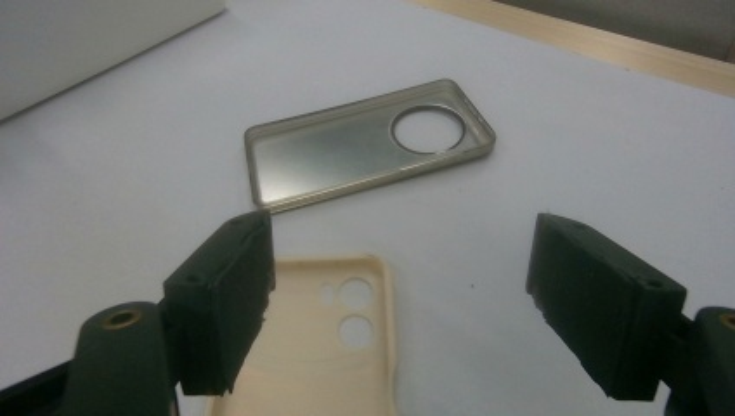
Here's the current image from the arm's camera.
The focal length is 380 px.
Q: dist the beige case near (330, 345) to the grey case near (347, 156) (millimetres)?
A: About 131 mm.
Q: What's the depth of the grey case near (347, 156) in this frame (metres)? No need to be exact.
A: About 0.26 m.
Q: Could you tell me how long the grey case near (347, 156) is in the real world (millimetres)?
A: About 172 mm.
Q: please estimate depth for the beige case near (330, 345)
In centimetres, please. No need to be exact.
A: About 18 cm.
